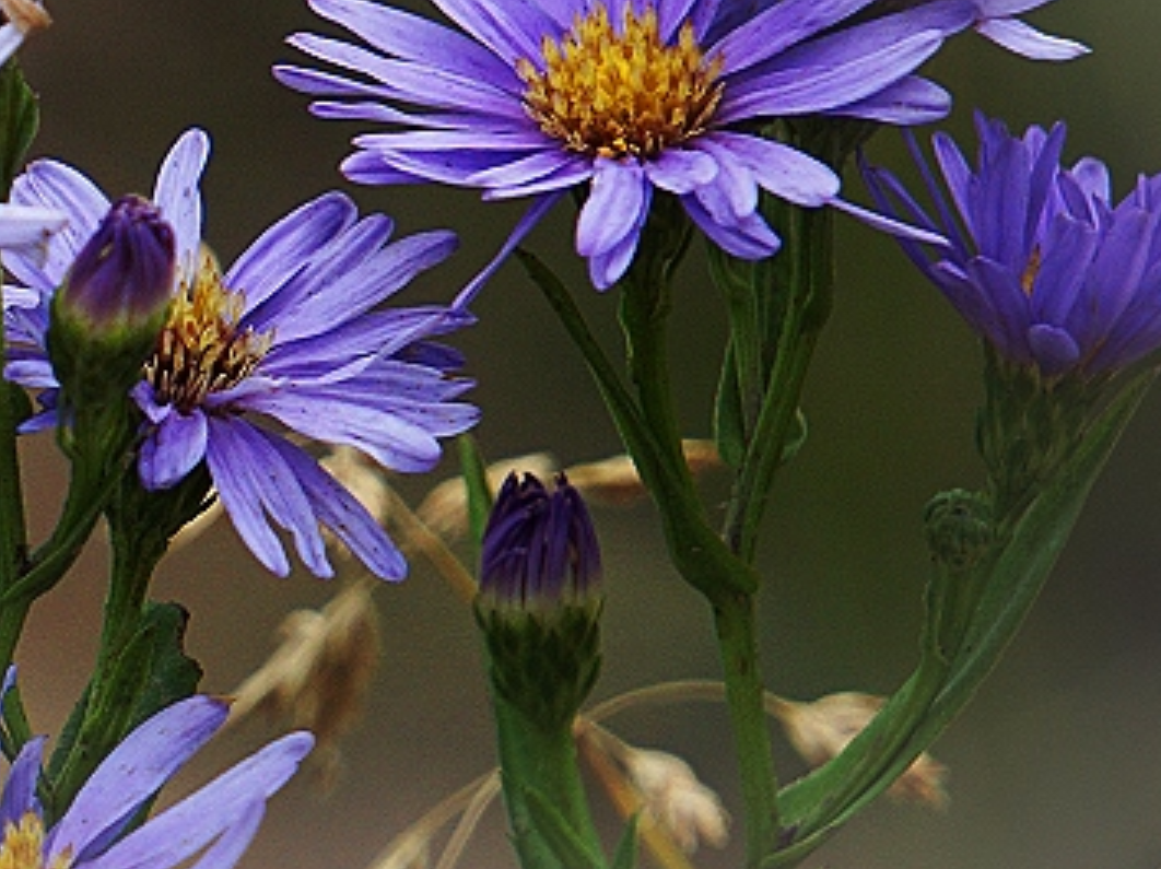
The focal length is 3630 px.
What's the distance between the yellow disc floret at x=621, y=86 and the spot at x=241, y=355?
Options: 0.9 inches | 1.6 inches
0.9 inches
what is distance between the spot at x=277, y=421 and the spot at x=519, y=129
0.7 inches.
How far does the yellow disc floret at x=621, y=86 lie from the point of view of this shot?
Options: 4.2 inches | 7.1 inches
7.1 inches
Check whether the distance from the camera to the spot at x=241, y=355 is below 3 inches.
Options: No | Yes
No
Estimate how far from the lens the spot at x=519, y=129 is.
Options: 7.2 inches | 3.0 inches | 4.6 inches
7.2 inches
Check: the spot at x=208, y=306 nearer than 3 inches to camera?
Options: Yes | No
No
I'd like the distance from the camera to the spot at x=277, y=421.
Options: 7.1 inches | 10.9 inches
7.1 inches
